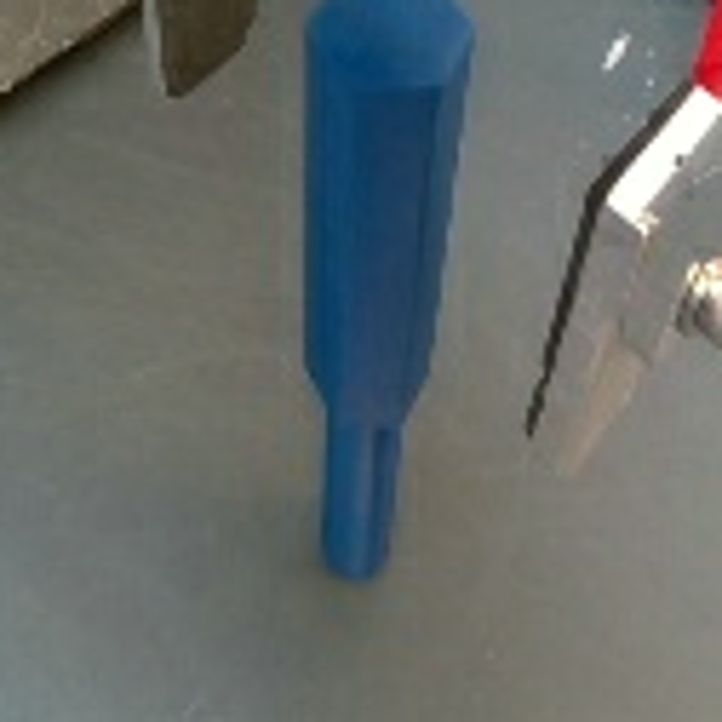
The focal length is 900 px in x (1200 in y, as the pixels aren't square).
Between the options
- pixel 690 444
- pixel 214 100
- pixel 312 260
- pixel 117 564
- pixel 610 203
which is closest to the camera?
pixel 610 203

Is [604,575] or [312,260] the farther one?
[604,575]

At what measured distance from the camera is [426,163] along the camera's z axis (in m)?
0.123

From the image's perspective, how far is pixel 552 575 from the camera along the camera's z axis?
0.197m

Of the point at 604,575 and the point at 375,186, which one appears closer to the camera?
the point at 375,186

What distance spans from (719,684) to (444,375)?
0.080 m

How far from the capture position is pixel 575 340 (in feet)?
0.404

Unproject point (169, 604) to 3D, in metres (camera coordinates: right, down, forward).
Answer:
(-0.041, 0.039, 0.188)

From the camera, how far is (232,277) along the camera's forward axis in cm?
23.4

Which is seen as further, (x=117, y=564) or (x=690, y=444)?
(x=690, y=444)

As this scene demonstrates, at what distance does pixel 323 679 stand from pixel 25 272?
11.5cm

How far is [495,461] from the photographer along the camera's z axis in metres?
0.210

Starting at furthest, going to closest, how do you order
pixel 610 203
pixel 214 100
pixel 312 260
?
pixel 214 100 → pixel 312 260 → pixel 610 203

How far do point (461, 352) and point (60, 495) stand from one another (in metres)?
0.100

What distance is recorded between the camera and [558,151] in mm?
264

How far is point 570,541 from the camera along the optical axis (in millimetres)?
201

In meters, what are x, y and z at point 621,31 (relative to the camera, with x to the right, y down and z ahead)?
(0.083, -0.079, 0.294)

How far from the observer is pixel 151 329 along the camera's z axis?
8.80 inches

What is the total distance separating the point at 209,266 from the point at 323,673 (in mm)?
91

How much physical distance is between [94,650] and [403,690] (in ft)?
0.210

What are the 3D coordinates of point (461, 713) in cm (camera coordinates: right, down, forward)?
(2.0, 5.3, 18.0)

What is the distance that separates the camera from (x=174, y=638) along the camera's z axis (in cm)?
18.4

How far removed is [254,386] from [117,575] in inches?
1.91
